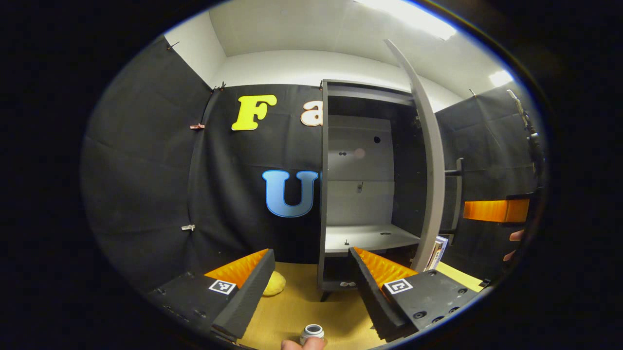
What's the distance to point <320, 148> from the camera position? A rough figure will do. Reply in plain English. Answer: The range from the camera to point <320, 148> is 91 centimetres.
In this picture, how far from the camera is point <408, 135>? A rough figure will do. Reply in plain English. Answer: The distance from the camera to point <408, 135> is 55 centimetres.
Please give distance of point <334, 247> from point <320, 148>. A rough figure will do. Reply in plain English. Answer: A string stretched from point <334, 247> to point <320, 148> would measure 65 centimetres.
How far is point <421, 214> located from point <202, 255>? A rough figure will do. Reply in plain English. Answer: As the crow flies, point <421, 214> to point <202, 255> is 126 centimetres.
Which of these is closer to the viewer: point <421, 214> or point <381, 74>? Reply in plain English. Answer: For point <421, 214> versus point <381, 74>, closer to the camera is point <421, 214>.
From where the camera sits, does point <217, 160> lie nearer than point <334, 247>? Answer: no
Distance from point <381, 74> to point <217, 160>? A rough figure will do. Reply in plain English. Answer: Between point <217, 160> and point <381, 74>, the distance is 155 centimetres.
